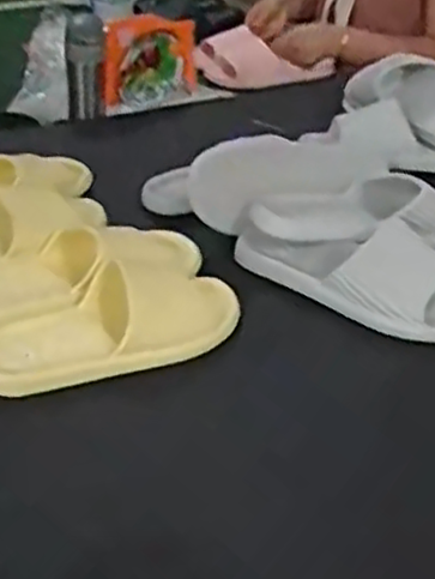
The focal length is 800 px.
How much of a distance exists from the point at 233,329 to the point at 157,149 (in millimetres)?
532

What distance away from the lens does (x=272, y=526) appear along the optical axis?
0.806 m

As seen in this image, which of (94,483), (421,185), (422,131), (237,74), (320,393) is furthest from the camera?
(237,74)

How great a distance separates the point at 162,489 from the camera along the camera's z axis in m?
0.782

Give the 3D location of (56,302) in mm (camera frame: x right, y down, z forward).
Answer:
(-161, 14, 797)

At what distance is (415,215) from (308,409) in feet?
0.855

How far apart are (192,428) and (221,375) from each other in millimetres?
59

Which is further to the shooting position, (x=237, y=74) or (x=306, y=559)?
(x=237, y=74)

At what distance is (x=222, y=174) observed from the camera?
0.956 metres

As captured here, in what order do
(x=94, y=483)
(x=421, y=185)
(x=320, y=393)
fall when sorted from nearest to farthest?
(x=94, y=483)
(x=320, y=393)
(x=421, y=185)

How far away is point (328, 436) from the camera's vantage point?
829mm

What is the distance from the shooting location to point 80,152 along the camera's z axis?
1.217 m

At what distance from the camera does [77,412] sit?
28.73 inches

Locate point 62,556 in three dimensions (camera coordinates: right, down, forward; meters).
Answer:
(-0.152, 0.262, 0.754)

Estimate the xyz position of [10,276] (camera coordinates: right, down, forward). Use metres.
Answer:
(-0.222, -0.013, 0.854)

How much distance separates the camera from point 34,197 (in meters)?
0.997

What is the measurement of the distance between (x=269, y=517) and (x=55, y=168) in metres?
0.532

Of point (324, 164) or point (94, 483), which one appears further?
point (324, 164)

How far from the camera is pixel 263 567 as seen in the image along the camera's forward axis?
0.805 m

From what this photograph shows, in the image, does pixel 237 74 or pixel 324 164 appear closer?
pixel 324 164

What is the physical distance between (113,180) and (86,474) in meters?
0.501

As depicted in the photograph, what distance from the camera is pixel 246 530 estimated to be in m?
0.802

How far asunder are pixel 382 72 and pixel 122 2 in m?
0.501
